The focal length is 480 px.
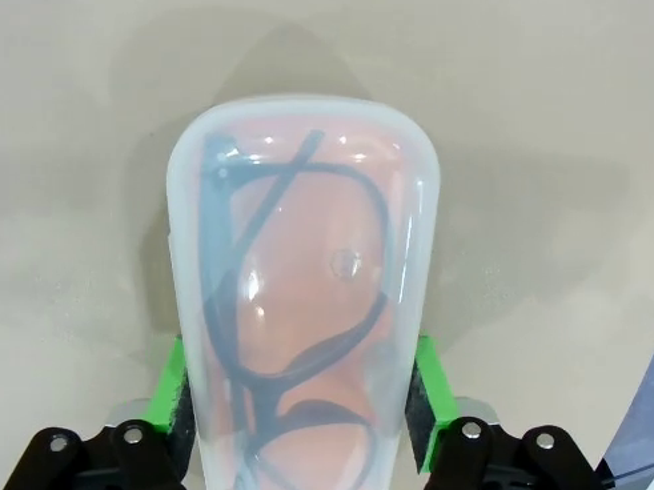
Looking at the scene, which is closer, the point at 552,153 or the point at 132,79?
the point at 132,79

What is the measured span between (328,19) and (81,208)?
0.09 meters

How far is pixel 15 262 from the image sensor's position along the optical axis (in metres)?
0.13

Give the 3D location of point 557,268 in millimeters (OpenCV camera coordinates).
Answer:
(78, 8, 151)

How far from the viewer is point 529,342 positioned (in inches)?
6.40

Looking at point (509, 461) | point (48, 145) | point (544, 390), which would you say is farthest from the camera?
point (544, 390)

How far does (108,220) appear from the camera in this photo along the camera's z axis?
0.414 ft

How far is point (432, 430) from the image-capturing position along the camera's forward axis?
109 millimetres

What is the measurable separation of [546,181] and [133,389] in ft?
0.50

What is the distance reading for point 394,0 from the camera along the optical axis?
4.38 inches

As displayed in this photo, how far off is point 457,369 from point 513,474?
72 mm

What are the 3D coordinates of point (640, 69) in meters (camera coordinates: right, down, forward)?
(0.101, -0.056, 0.124)

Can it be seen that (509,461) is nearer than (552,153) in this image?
Yes

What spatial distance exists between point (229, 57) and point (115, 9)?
33mm

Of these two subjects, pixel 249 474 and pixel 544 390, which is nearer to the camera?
pixel 249 474

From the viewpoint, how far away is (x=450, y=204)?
13.6 cm

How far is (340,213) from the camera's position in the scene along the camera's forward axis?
0.11 metres

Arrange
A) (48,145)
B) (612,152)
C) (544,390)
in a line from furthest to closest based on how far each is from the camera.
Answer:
(544,390)
(612,152)
(48,145)

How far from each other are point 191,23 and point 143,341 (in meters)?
0.10

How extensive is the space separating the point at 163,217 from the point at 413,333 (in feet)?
0.25

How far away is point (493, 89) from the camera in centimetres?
12.3

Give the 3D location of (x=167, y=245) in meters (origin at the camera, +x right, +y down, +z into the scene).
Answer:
(-0.045, 0.000, 0.132)

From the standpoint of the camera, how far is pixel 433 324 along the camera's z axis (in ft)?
0.50
